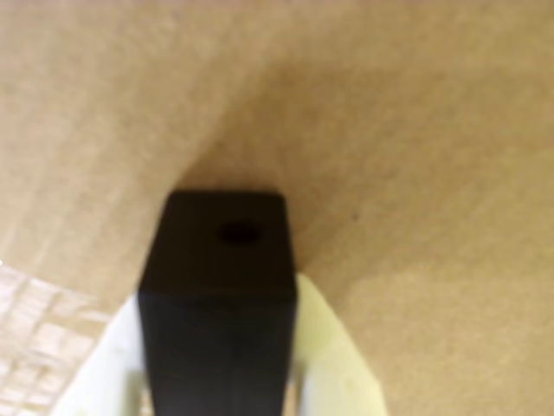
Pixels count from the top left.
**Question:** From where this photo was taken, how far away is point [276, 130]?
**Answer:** 7.2cm

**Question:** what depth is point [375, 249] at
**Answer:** 8.2cm

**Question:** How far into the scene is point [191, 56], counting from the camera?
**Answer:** 6.6cm

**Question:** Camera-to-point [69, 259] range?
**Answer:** 8.0cm

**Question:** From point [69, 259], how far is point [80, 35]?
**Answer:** 2.7cm

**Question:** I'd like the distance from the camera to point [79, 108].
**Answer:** 6.9cm

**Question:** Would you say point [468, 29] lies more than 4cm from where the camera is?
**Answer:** Yes

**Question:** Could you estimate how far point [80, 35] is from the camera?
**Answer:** 6.4cm

